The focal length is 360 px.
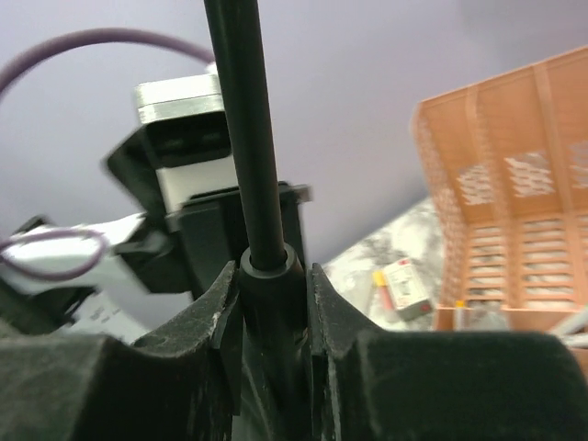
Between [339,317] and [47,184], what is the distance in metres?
0.730

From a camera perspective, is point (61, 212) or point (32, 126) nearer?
point (32, 126)

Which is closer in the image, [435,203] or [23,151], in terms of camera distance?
[435,203]

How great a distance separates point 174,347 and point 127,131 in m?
0.669

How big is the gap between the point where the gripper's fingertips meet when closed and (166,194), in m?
0.085

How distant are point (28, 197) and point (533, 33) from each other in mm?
929

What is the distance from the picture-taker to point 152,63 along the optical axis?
61.0 cm

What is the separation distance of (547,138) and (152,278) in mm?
565

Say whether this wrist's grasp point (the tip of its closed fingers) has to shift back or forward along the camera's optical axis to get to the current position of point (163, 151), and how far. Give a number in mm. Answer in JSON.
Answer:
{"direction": "forward", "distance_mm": 26}

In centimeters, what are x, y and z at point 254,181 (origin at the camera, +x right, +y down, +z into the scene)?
(-1.1, -1.1, 9.6)

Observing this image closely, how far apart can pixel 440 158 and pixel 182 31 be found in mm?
489

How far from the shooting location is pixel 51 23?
560 millimetres

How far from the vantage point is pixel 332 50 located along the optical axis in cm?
69.0

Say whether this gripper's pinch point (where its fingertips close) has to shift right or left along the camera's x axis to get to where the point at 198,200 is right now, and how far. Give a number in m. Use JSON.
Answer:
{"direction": "left", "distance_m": 0.045}

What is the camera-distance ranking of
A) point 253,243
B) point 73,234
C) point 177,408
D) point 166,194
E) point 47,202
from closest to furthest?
1. point 177,408
2. point 253,243
3. point 166,194
4. point 73,234
5. point 47,202

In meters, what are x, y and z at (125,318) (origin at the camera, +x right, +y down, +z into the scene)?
(-0.243, 0.135, 0.506)

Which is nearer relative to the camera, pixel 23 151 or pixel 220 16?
pixel 220 16

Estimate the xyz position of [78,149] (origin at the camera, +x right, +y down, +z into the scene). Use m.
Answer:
(-0.388, -0.131, 0.634)

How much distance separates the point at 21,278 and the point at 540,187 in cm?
74.2

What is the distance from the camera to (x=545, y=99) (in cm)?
48.2

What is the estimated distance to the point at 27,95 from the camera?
1.908 feet

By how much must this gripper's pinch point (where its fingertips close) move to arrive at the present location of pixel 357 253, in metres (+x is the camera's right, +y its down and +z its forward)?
(0.142, 0.047, 0.655)

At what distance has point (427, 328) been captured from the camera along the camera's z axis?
576 millimetres

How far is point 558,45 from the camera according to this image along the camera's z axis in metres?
0.572

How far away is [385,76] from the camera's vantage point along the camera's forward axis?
0.736m

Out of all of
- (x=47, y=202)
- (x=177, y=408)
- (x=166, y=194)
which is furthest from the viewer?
(x=47, y=202)

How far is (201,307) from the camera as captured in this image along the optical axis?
0.095 metres
